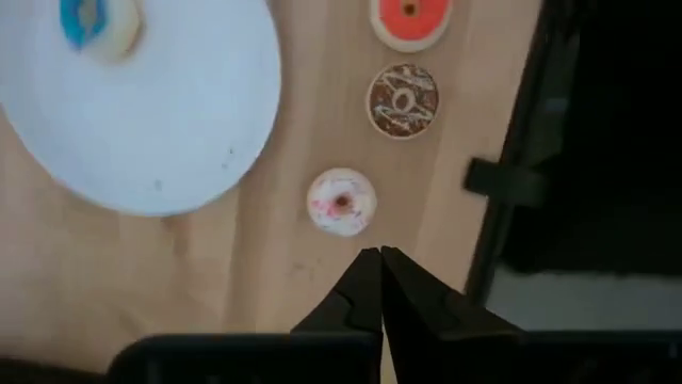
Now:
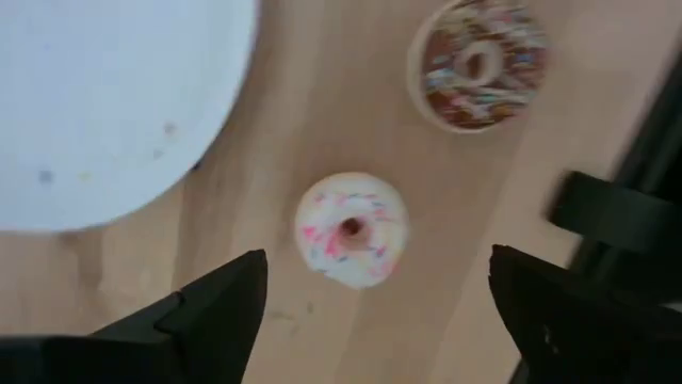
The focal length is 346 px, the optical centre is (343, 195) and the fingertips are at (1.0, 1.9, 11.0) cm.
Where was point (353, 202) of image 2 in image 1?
[341, 183]
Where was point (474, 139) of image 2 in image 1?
[410, 143]
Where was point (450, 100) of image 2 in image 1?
[391, 121]
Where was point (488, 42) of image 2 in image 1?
[406, 88]
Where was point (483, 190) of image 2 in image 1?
[420, 173]
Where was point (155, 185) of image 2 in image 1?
[222, 184]
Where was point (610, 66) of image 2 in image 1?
[484, 96]
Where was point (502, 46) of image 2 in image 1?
[414, 90]
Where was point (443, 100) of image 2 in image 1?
[387, 122]
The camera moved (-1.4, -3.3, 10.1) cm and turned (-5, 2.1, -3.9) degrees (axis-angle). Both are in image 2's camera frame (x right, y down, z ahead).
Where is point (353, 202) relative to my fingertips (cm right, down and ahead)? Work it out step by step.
Match in image 1: (341, 183)
Lens distortion: small
Corrected for the turn = (341, 183) rotated by (5, -2.1, 3.9) degrees = (330, 152)
Shift in y = 152 - 202 = -50 px
Pixels from centre = 152 - 195 = -43 px
Depth = (focal length * move down - pixels from centre * move ahead) / shift = (346 * (-3.3) - (-43) * 10.1) / (-50) = (-1141.8 - (-434.3)) / (-50) = -707.5 / (-50) = 14.2 cm
Right of the camera = (x - centre x) * depth / focal length = (353 - 343) * 14.2 / 346 = 0.4 cm
Down from the camera = (y - centre y) * depth / focal length = (202 - 195) * 14.2 / 346 = 0.3 cm
From the fingertips = (right, down, depth) - fingertips = (0.4, 0.3, 14.2) - (1.0, 1.9, 11.0) = (-0.6, -1.6, 3.2) cm
Is that point where the fingertips would close? no
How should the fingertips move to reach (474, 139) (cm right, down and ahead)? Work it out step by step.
Match in image 1: (410, 143)
Lens distortion: small
Corrected for the turn = (410, 143) rotated by (5, -2.1, 3.9) degrees = (402, 116)
Shift in x = 402 - 474 = -72 px
Pixels from centre = 402 - 343 = 59 px
Depth = (focal length * move right - pixels from centre * move ahead) / shift = (346 * (-1.4) - 59 * 10.1) / (-72) = (-484.4 - 595.9) / (-72) = -1080.3 / (-72) = 15.0 cm
Right of the camera = (x - centre x) * depth / focal length = (474 - 343) * 15.0 / 346 = 5.7 cm
Down from the camera = (y - centre y) * depth / focal length = (139 - 195) * 15.0 / 346 = -2.4 cm
From the fingertips = (right, down, depth) - fingertips = (5.7, -2.4, 15.0) - (1.0, 1.9, 11.0) = (4.7, -4.3, 4.0) cm
Is that point where the fingertips would close? no
